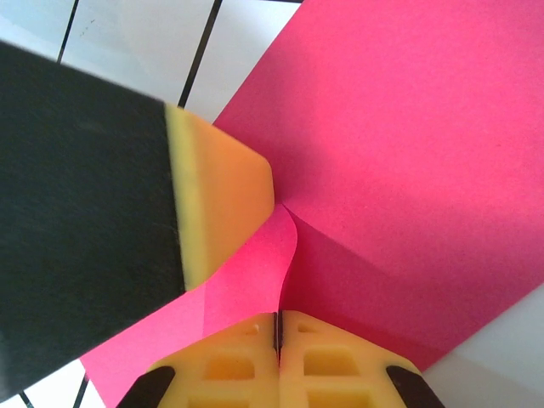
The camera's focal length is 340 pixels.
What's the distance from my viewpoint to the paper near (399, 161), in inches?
It's about 3.3 in away.
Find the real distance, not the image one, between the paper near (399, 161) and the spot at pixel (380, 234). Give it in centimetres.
That's roughly 1.9 cm.
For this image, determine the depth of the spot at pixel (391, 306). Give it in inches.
Estimated at 3.2 in.
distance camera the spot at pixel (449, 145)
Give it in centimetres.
Somewhere near 7.9 cm.
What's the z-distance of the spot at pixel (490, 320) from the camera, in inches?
The depth is 2.8 in.
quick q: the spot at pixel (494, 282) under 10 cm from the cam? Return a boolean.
True
